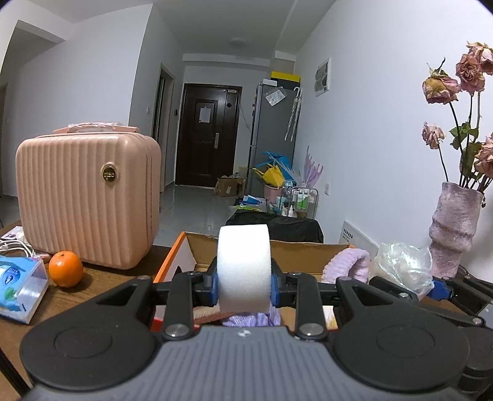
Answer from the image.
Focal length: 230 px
Which way, right or left, should you tell someone standing behind the camera and facing the same way to turn so the pink ribbed suitcase located at (88, 190) is straight ahead? Format: JSON
Answer:
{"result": "left"}
Copying the photo's arrangement of the white foam sponge and the orange located at (65, 269) onto a shelf, which side would the orange located at (65, 269) occupy, right or left? Format: JSON
Answer:
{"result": "left"}
Would a block dropped immediately to the image-left of the white foam sponge crowd the space between the white foam sponge and the orange located at (65, 269)? Format: JSON
Answer:
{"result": "yes"}
Which side edge of the image, left or right, would the pink ribbed suitcase located at (88, 190) reach if pushed sideways along the longest route out? Format: JSON
Answer:
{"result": "right"}
